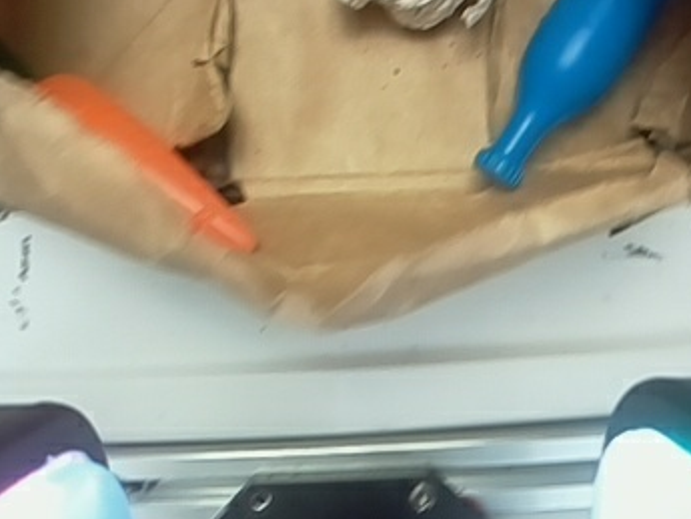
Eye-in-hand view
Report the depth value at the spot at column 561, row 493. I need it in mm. 255 millimetres
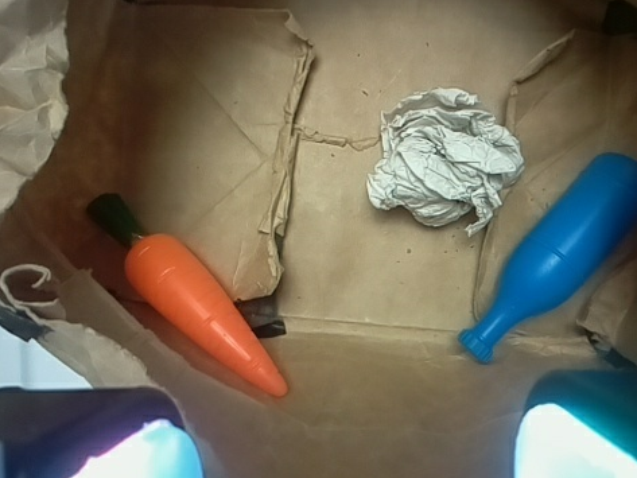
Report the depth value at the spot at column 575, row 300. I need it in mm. 203 millimetres
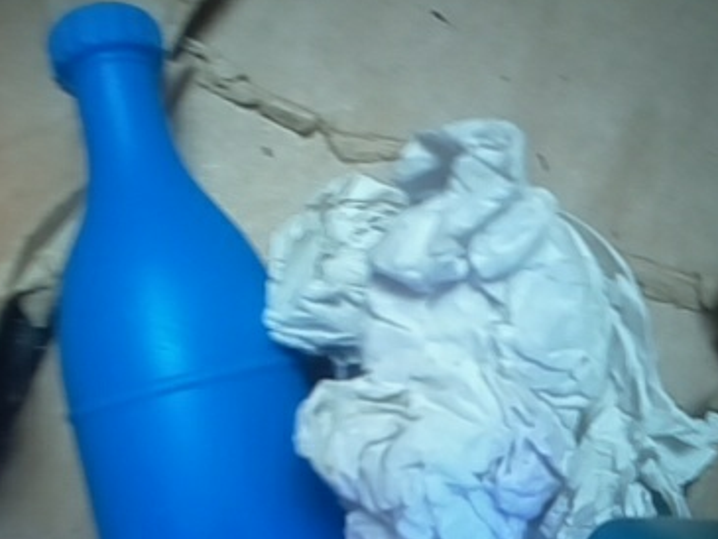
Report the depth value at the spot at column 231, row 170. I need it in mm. 113 millimetres
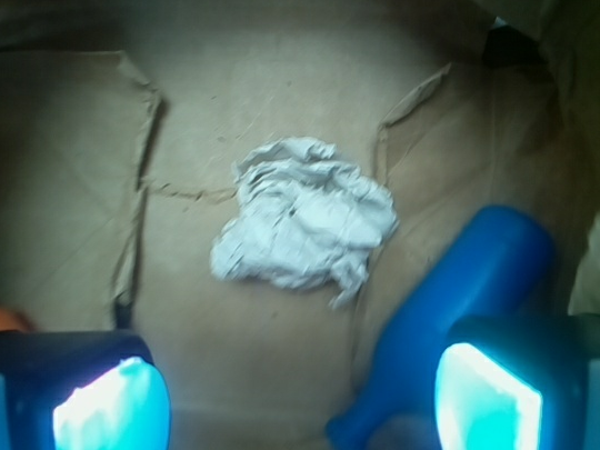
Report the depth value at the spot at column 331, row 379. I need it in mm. 164 millimetres
